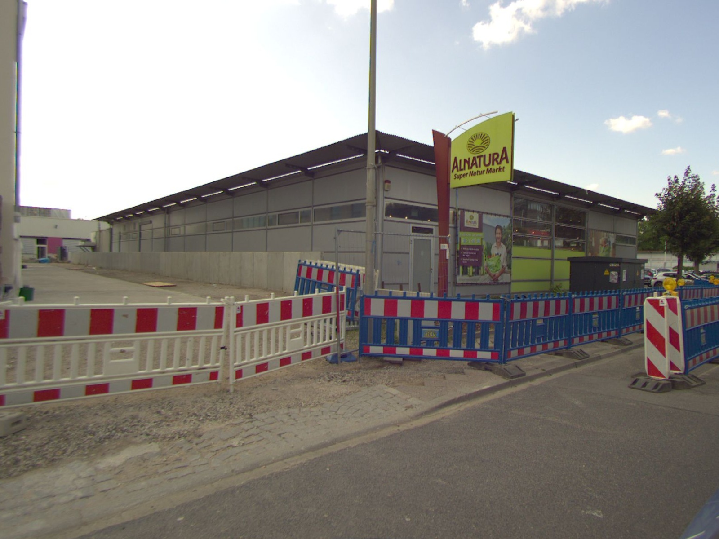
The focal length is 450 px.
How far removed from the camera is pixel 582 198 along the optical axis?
22.5 meters

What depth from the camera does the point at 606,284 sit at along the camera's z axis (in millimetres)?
18181

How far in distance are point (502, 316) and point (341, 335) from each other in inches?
121

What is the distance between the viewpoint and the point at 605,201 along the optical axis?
23.4 m

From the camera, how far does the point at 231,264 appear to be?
53.9 feet

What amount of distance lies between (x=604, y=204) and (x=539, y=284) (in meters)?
7.59

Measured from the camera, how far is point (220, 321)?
5.17 meters

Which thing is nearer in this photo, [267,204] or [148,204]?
[267,204]

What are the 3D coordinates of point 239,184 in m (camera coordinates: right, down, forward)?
(-5.73, -3.93, 21.63)

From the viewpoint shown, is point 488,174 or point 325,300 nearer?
point 325,300

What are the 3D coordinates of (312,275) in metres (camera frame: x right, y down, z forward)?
(-1.04, 0.12, 10.08)

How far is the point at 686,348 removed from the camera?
6171mm

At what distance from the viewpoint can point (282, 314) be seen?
19.2 feet

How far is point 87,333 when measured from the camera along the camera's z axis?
4.43m

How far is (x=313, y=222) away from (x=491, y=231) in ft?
23.4

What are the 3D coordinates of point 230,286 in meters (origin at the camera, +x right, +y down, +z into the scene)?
(-4.40, 0.55, 15.41)

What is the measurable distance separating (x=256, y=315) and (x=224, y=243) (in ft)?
63.3

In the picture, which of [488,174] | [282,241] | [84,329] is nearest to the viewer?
[84,329]

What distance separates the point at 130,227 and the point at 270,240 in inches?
1024

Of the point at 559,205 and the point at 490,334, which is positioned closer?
the point at 490,334

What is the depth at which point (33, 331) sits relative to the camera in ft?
13.7

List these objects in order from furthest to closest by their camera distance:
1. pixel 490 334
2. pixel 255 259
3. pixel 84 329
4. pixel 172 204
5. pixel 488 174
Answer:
pixel 172 204 → pixel 255 259 → pixel 488 174 → pixel 490 334 → pixel 84 329

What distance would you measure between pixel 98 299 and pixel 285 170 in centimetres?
928
